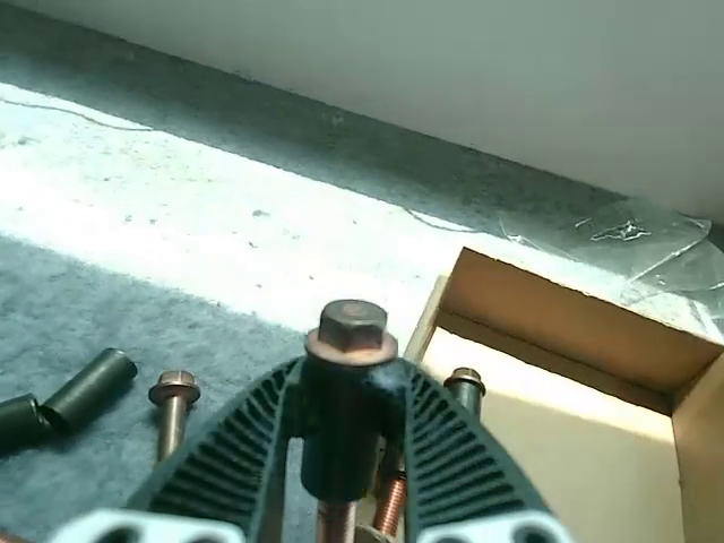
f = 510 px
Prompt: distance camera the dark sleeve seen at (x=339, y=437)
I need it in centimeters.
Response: Around 11 centimeters

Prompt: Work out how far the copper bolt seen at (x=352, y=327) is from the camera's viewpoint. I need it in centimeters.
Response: Around 11 centimeters

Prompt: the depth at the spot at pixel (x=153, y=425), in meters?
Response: Around 0.22 meters

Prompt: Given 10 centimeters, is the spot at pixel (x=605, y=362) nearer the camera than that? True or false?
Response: False

